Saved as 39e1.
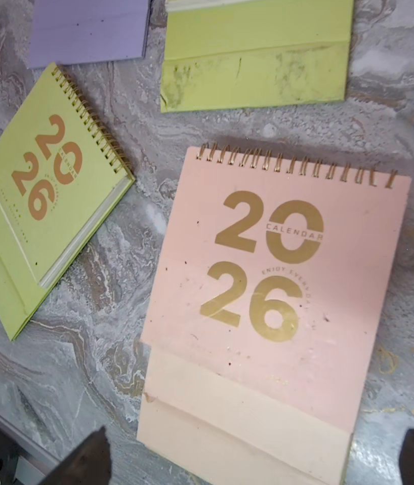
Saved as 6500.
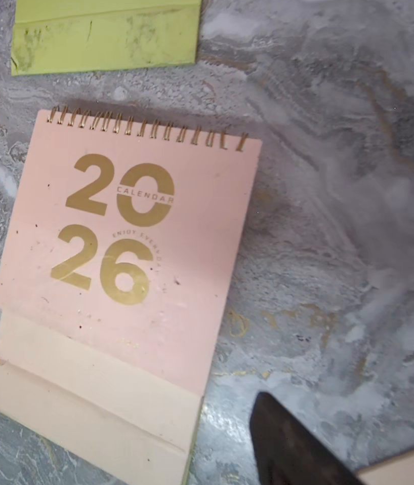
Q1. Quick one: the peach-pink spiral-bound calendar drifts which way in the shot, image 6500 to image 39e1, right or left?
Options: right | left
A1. right

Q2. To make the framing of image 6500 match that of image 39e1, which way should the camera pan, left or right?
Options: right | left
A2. left

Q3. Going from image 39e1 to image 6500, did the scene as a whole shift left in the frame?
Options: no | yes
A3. yes

